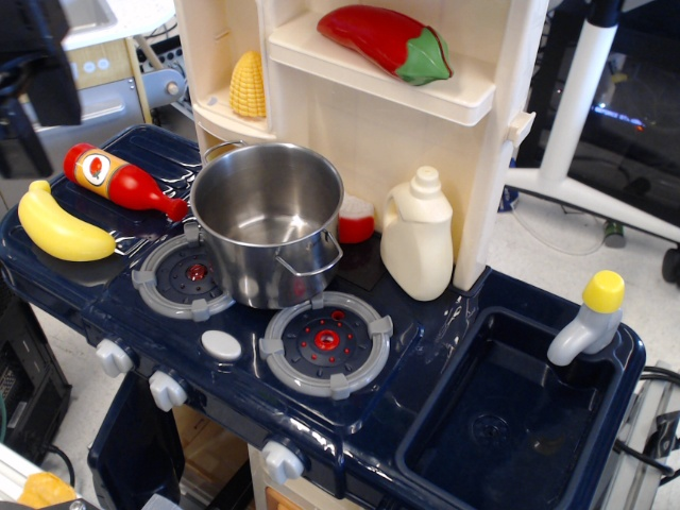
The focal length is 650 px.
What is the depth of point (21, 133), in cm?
31.6
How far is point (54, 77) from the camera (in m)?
0.359
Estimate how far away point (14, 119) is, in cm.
31.0
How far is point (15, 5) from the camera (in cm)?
29.0
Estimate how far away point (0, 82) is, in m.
0.324
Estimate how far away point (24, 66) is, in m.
0.337
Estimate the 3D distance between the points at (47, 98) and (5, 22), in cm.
7.6
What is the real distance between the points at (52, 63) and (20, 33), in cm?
5.4
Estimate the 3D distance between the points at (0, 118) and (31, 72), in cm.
4.9
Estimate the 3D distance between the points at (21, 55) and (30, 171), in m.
0.063
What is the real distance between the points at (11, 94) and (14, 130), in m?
0.026
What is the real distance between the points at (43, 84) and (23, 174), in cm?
5.7
